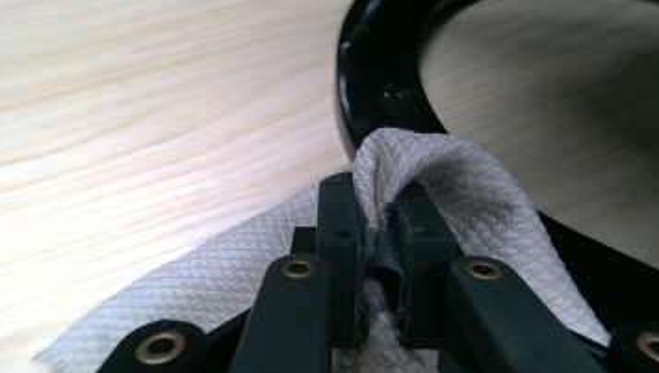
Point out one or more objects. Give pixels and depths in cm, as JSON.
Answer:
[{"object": "cloth", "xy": [485, 206], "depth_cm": 11.1}]

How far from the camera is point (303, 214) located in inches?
5.34

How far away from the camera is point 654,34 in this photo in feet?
0.72

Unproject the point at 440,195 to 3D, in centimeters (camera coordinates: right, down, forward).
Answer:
(3.2, 0.3, 11.6)

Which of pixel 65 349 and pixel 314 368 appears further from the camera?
pixel 65 349

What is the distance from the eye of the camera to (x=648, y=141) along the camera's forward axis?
17.5 cm

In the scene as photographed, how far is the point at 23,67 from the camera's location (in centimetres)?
20.6

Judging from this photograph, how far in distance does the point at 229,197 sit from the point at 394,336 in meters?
0.10

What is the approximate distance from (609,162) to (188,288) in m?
0.17

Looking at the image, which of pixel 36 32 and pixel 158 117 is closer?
pixel 158 117

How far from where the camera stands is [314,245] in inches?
3.49

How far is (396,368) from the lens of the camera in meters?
0.08

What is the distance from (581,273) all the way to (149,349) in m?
0.12

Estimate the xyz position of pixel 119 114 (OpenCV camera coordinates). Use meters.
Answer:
(-0.097, -0.033, 0.186)

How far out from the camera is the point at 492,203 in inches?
4.31

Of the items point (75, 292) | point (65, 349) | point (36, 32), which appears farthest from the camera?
point (36, 32)

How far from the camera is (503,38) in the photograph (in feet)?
0.71

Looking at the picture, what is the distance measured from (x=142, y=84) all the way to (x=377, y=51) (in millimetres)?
116
